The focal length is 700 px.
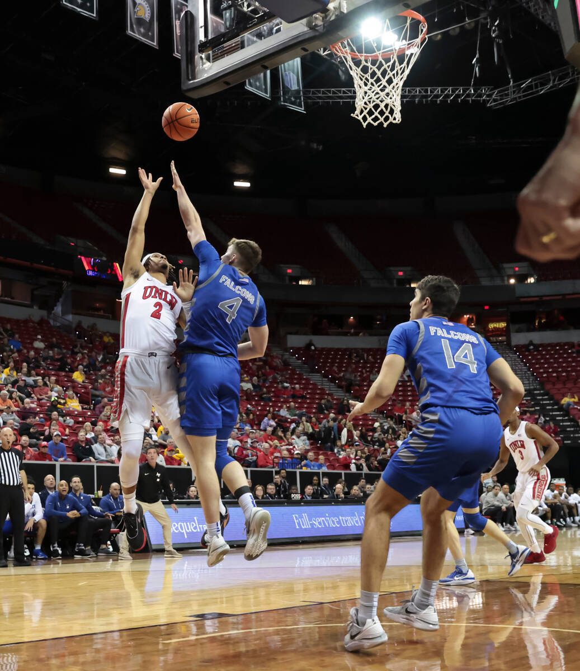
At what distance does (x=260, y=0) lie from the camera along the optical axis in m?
5.27

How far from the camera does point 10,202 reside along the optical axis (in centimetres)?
2864

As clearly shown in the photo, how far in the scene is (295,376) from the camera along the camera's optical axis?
30.7m

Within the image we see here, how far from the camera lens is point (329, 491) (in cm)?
1703

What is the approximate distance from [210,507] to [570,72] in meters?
21.7

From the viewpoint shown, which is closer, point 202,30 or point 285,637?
point 285,637

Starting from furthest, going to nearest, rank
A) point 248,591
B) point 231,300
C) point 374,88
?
point 374,88 > point 248,591 > point 231,300

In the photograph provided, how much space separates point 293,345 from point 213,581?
27.0 meters

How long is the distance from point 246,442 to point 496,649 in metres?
15.6

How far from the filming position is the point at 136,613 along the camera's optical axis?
506cm

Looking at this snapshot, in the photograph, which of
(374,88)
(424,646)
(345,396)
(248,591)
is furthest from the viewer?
(345,396)

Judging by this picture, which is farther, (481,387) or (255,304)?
(255,304)

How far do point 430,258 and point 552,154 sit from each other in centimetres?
3480

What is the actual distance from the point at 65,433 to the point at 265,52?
11840 millimetres

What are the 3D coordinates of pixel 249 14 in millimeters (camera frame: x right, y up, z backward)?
(-368, 2893, -6355)

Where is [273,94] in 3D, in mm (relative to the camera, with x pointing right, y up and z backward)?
(-550, 7904, -23078)

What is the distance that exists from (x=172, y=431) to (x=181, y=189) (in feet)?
6.41

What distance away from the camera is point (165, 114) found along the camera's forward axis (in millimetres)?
6141

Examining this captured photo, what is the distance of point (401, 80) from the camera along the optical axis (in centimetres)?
1538

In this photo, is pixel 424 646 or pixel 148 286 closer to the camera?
pixel 424 646

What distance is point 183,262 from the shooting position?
30.4m

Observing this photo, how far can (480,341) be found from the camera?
15.2 ft

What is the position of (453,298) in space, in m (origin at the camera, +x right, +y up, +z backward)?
(1.10, 0.24, -4.71)
